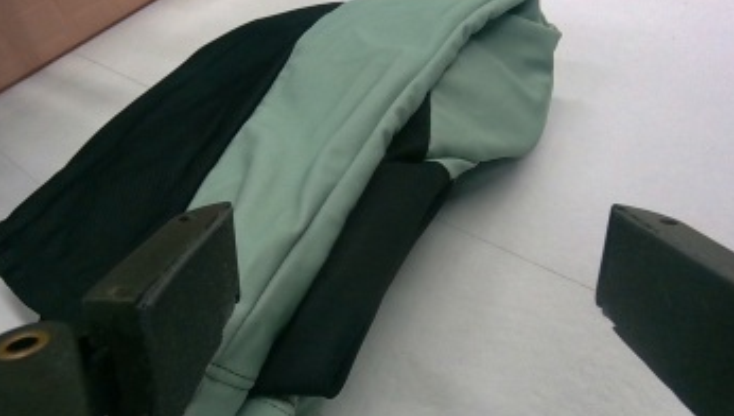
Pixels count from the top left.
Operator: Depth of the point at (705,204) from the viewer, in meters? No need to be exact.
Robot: 0.19m
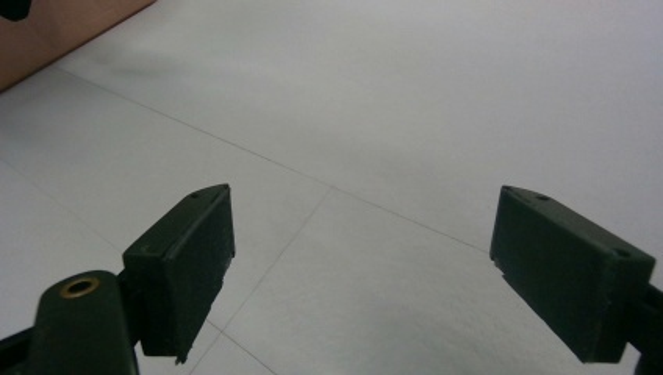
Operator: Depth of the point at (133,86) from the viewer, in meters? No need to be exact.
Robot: 0.30m
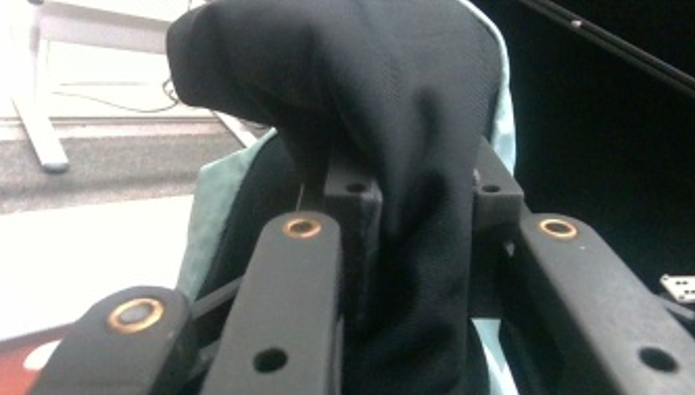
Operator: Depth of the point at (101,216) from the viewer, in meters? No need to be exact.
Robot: 0.50m
